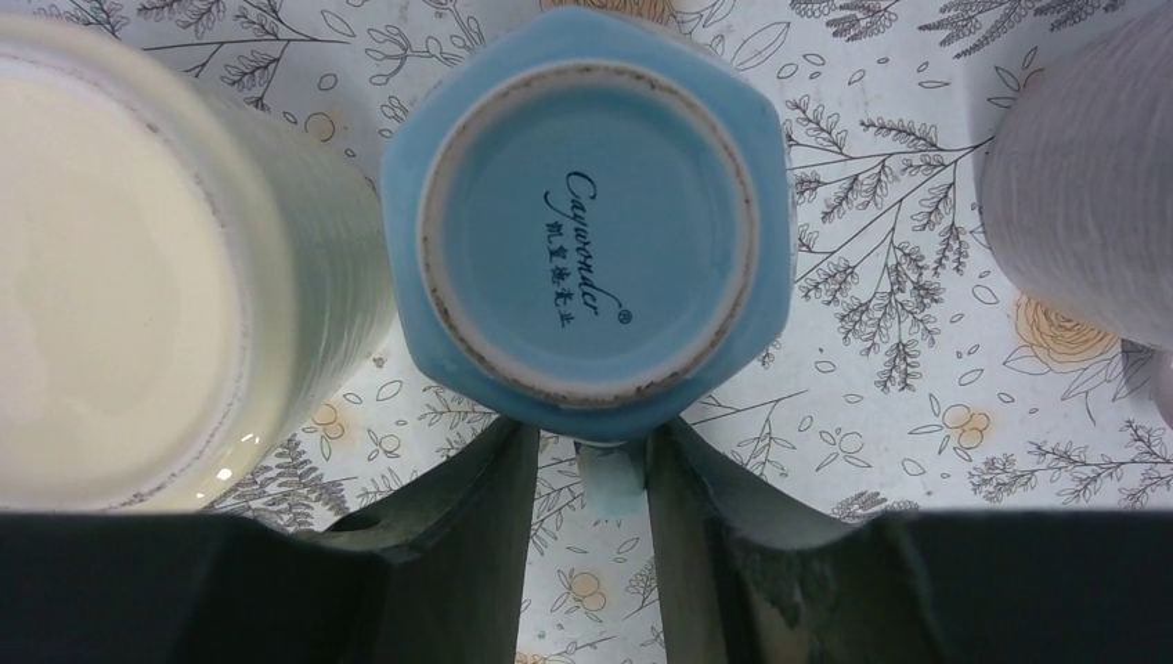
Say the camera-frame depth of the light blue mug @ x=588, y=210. 9.1 centimeters
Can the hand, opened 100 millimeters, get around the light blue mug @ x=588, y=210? Yes
